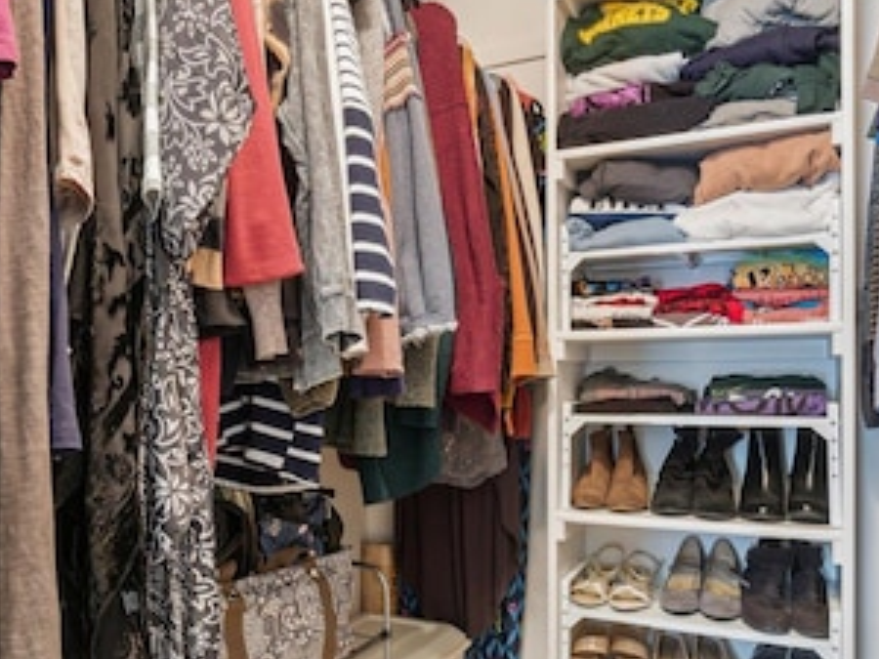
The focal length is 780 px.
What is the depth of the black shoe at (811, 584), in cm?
161.2
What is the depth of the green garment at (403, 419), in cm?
144.2
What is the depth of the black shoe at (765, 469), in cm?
168.8
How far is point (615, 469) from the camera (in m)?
1.806
